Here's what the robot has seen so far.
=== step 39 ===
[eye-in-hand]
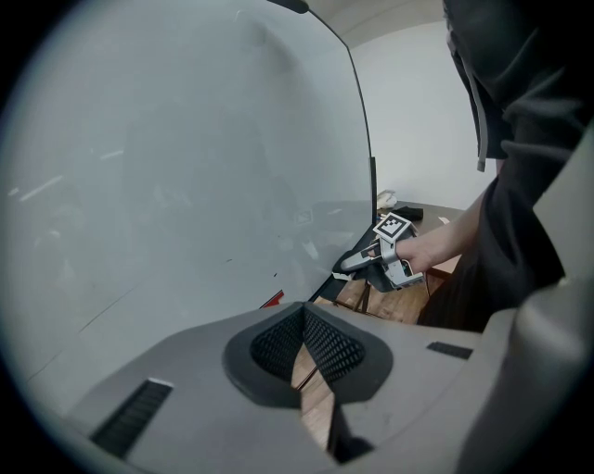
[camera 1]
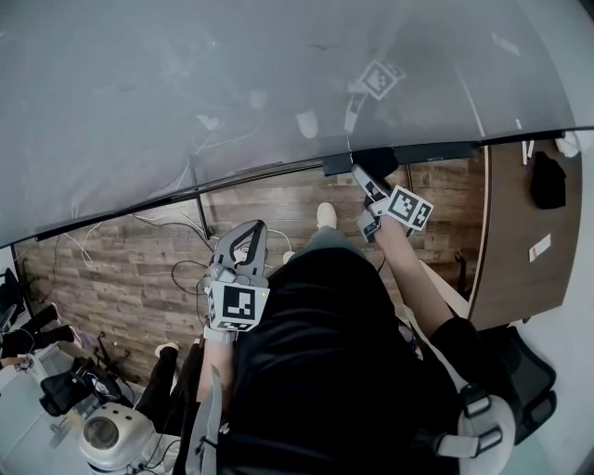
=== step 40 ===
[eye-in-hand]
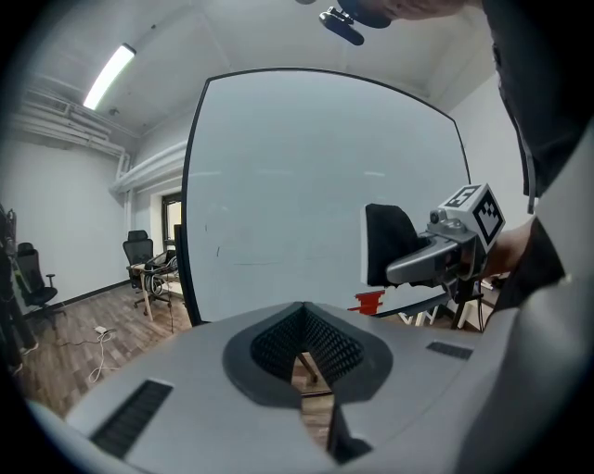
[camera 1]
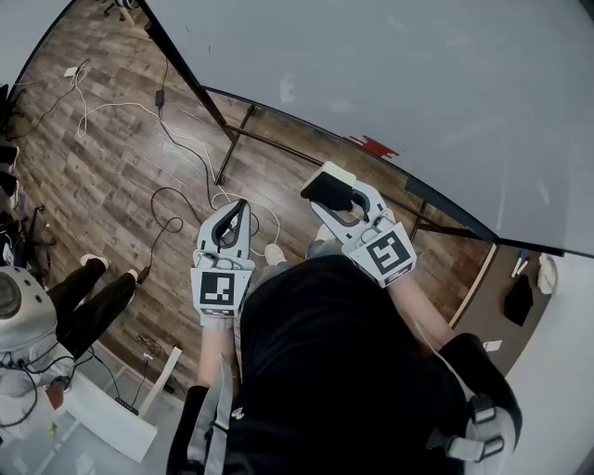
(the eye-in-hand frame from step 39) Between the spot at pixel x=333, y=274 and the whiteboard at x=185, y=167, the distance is 37.4 centimetres.
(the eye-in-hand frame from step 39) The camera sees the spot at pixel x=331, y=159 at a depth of 30.5 centimetres.
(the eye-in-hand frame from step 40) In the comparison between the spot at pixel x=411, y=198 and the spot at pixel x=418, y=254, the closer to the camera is the spot at pixel x=418, y=254.
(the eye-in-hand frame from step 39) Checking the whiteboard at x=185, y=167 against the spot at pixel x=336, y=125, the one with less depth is the whiteboard at x=185, y=167.
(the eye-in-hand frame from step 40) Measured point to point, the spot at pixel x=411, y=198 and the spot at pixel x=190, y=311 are 81.4 centimetres apart.
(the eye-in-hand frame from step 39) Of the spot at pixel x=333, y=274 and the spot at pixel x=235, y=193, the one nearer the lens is the spot at pixel x=235, y=193.
